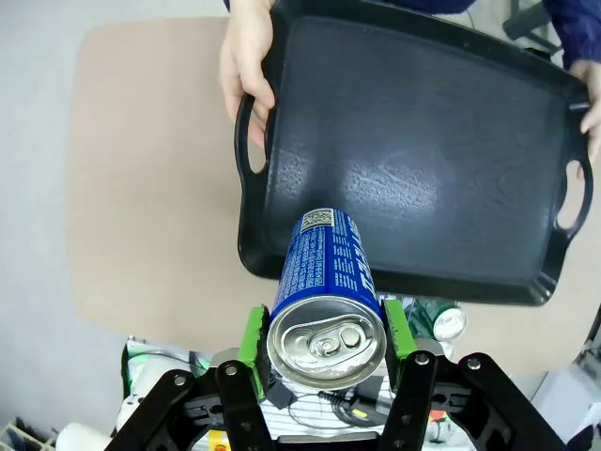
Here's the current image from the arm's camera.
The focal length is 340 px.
Q: Estimate depth: the can at x=325, y=342. [m]
A: Approx. 0.125 m.
Q: Tell me how far into the scene the point at x=189, y=152 sits, measured from the camera. [m]
A: Approx. 0.520 m.
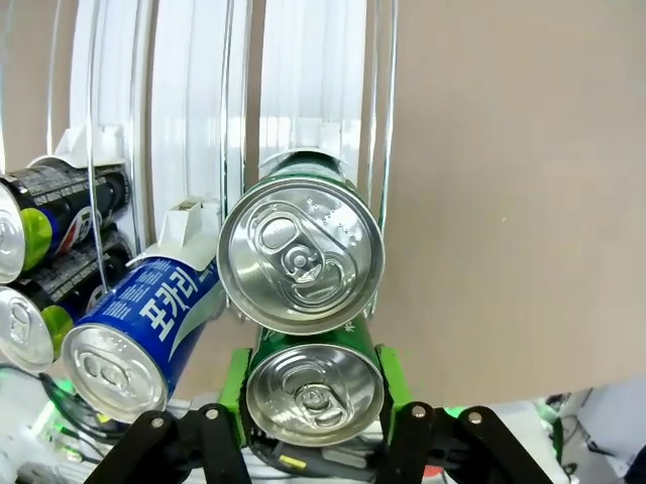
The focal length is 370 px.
Q: Estimate depth: the point at x=240, y=377. [m]
A: Approx. 0.116 m.
Q: Tell me how far into the scene the green can at x=315, y=393 sits, measured from the camera. [m]
A: Approx. 0.114 m.
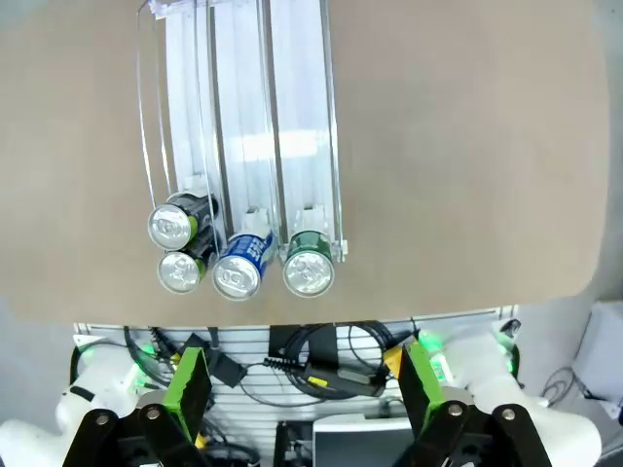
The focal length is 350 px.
Q: Estimate depth: the rack at x=243, y=126. [m]
A: Approx. 0.443 m.
Q: Tell me how far into the scene the point at x=205, y=346 sits, measured from the camera. [m]
A: Approx. 0.718 m.
